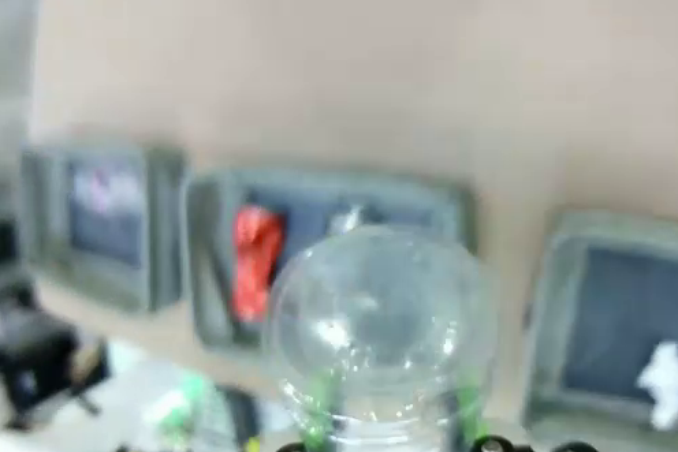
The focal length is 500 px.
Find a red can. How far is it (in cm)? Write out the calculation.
Pixel: (253, 258)
Opposite edges: (236, 263), (277, 264)
Size in pixels = √((277 − 236)² + (264 − 263)²) = 41 px
Actual size ≈ 4.6 cm
Distance from the camera = focal length × actual size / size in pixels = 500 × 4.6 / 41 = 56.1 cm
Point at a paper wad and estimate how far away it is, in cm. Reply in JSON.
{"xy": [666, 381], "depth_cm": 42.2}
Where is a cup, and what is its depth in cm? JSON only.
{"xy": [383, 325], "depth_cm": 10.8}
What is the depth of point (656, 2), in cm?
36.7
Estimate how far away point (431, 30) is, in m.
0.454
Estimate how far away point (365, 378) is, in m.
0.103
